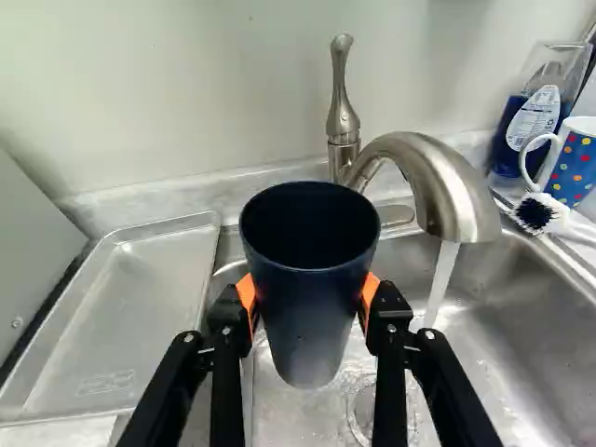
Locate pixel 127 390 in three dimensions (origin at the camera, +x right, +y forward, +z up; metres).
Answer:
(-0.206, 0.249, -0.181)

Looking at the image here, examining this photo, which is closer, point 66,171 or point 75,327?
point 75,327

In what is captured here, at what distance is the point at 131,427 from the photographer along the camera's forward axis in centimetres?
8.0

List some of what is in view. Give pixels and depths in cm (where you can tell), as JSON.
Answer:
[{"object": "dark blue cup", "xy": [312, 290]}, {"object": "metal tray", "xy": [141, 318], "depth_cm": 32.1}, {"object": "faucet", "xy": [447, 186], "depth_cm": 15.3}, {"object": "sink", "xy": [498, 326], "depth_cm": 40.9}, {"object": "brush", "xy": [549, 217], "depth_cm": 32.0}, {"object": "dotted blue mug", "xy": [573, 168]}]

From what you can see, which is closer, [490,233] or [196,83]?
[490,233]

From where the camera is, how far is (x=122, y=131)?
363 millimetres

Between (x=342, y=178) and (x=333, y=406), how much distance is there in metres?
0.349

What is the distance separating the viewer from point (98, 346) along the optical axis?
0.294 m

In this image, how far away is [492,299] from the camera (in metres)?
0.420

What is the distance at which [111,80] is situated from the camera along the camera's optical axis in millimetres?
317

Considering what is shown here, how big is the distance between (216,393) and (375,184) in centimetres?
44.3

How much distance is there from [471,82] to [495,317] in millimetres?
428

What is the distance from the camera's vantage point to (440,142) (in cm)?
16.7

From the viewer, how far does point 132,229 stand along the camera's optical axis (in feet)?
1.446

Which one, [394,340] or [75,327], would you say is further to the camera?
[75,327]

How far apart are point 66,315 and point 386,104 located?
612 mm

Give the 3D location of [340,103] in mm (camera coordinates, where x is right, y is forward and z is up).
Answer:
(43, 283, 164)

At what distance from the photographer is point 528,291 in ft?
1.157
